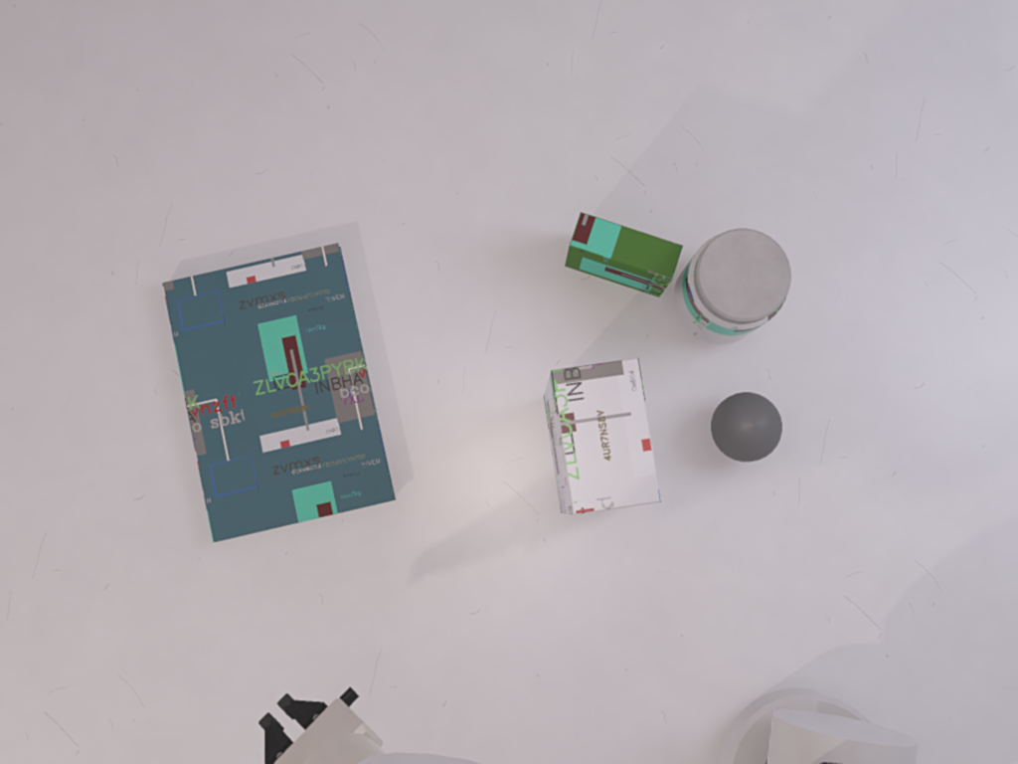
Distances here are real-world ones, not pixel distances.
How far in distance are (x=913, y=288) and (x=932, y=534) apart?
8.15 inches

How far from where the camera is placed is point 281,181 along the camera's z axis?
885mm

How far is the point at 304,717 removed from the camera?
2.346 ft

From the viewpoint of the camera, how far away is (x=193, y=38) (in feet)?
2.954

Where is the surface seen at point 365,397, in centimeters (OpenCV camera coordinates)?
(-11.9, 1.3, 84.9)

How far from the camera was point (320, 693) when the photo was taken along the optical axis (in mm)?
833

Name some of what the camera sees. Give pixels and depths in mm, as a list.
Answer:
- book (277, 392): 849 mm

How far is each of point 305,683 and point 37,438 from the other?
0.305 m

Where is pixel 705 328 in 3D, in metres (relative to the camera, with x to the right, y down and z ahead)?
(0.157, -0.042, 0.818)

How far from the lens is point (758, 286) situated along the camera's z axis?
2.531 ft

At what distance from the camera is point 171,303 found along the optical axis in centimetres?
85.8

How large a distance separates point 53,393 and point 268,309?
0.643 feet

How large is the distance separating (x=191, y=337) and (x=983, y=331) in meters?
0.667

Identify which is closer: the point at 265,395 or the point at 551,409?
the point at 551,409

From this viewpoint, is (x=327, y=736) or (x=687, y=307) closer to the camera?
(x=327, y=736)

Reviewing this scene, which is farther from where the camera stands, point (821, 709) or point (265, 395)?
point (265, 395)

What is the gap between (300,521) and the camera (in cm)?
83.6

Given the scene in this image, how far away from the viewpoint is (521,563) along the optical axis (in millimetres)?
845
